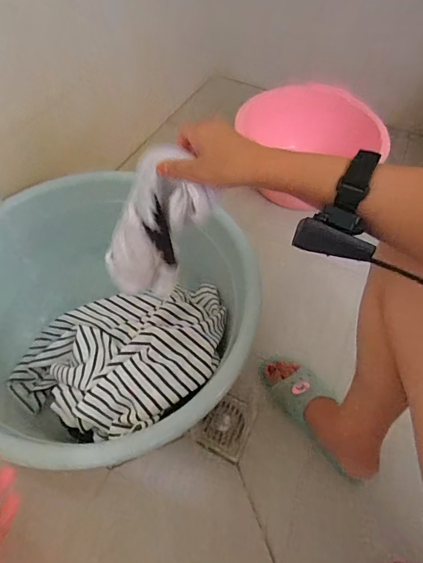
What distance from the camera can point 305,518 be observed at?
0.689 meters

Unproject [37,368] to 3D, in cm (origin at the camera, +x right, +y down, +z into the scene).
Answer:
(-31.9, 15.6, 74.6)

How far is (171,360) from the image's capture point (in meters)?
0.626

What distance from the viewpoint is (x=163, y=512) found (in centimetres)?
69.3

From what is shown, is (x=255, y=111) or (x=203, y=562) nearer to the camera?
(x=203, y=562)

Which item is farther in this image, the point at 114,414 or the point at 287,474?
the point at 287,474

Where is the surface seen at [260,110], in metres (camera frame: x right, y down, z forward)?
(0.140, -0.487, 1.099)

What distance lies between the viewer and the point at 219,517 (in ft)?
2.271

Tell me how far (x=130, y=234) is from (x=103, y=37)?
21.75 inches

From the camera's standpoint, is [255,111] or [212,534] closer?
[212,534]

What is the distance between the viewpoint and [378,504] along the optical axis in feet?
2.231

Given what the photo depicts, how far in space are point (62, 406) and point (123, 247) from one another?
305 millimetres

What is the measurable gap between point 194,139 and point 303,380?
0.535m

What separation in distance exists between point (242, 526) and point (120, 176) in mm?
651

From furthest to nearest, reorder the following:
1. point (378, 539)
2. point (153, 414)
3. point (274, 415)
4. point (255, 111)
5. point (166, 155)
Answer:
point (255, 111)
point (274, 415)
point (378, 539)
point (153, 414)
point (166, 155)

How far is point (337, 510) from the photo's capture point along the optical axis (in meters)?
0.689

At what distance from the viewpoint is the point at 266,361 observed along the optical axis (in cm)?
80.3

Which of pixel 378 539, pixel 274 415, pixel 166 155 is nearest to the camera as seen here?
pixel 166 155

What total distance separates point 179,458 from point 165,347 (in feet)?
0.740

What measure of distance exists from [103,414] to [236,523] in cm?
28.5

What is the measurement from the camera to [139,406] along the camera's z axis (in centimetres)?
59.5

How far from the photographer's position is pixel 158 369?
0.618 m

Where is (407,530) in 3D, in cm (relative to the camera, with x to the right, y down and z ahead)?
(29.7, 37.5, 65.7)
